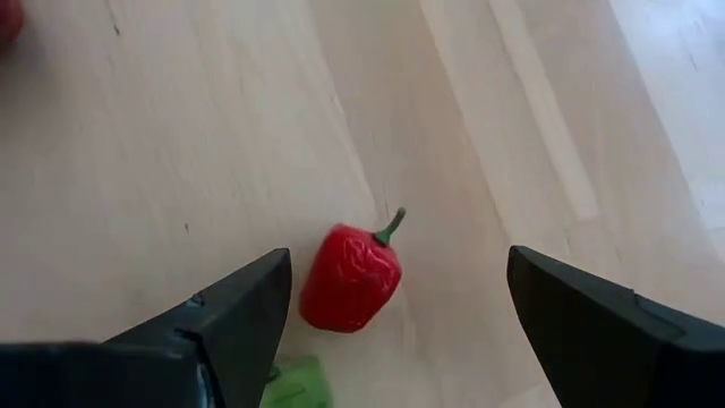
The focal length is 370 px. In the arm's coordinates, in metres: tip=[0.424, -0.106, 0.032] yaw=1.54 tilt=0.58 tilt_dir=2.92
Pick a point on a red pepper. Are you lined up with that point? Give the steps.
Red pepper: at (354, 279)
Where the gripper would land: (390, 268)
Offset right in the picture ≈ -0.012 m
Offset up in the picture ≈ -0.003 m
Picture right, in the arm's axes = (cos(yaw), sin(yaw)) = (cos(1.54), sin(1.54)) = (0.031, 1.000)
Picture up, in the arm's axes = (-sin(yaw), cos(yaw)) = (-1.000, 0.031)
Move = offset right · picture right + offset up · picture up = -0.012 · (0.031, 1.000) + (-0.003) · (-1.000, 0.031) = (0.003, -0.012) m
Target = tip + move = (0.424, -0.106) + (0.003, -0.012) = (0.427, -0.118) m
Distance to move = √(0.003² + (-0.012)²) = 0.012 m
Lined up (within 0.02 m)? 0.012 < 0.02, so yes
